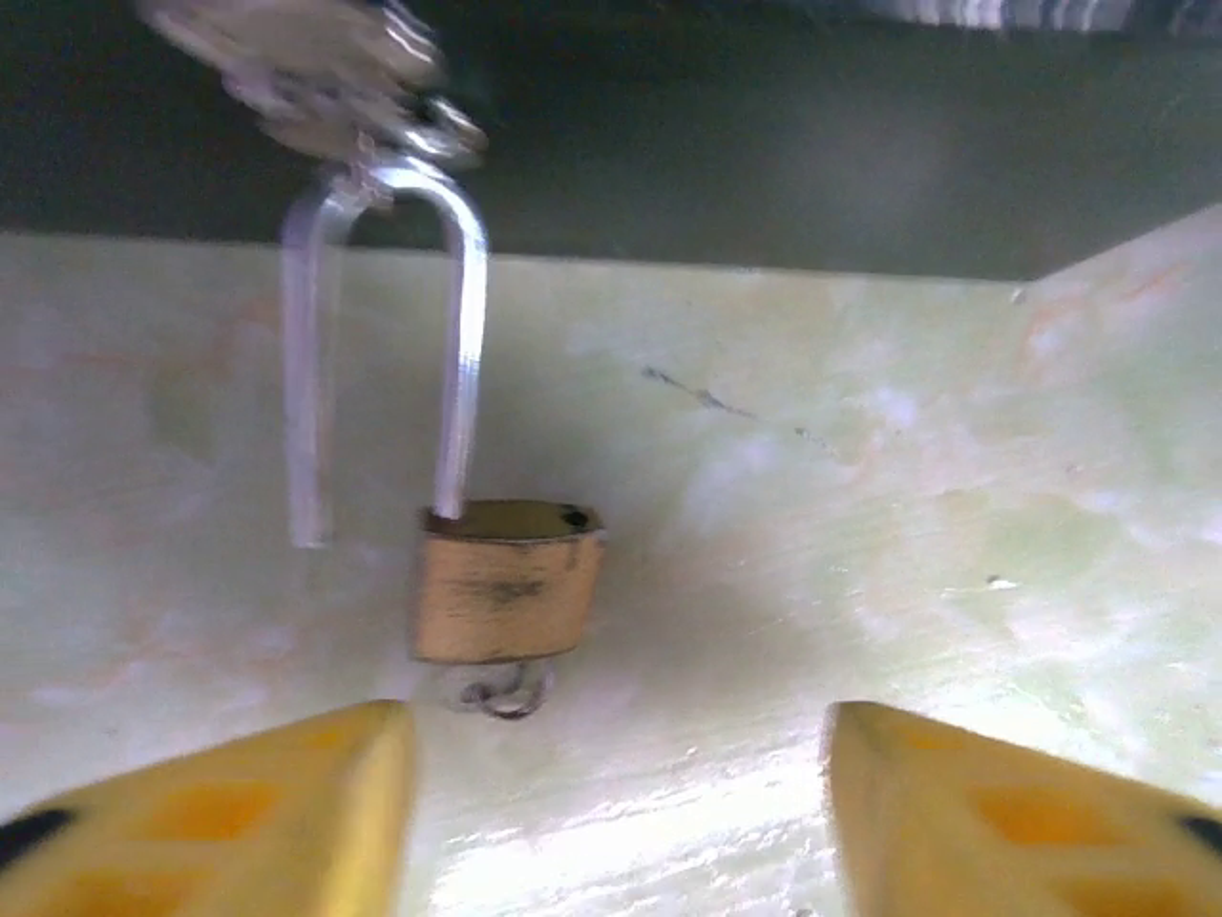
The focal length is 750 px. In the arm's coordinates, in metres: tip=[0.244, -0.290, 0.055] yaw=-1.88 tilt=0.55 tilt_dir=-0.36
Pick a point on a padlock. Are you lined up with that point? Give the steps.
Padlock: at (506, 564)
Going straight down, the gripper lands at: (612, 625)
Offset right in the picture ≈ -0.017 m
Offset up in the picture ≈ 0.013 m
Picture right, in the arm's axes = (cos(yaw), sin(yaw)) = (cos(-1.88), sin(-1.88)) = (-0.304, -0.953)
Picture up, in the arm's axes = (-sin(yaw), cos(yaw)) = (0.953, -0.304)
Move = offset right · picture right + offset up · picture up = -0.017 · (-0.304, -0.953) + 0.013 · (0.953, -0.304) = (0.018, 0.012) m
Target = tip + move = (0.244, -0.290) + (0.018, 0.012) = (0.262, -0.278) m
Length of the move = √(0.018² + 0.012²) = 0.022 m
Lined up (within 0.02 m)? 0.022 ≥ 0.02, so no
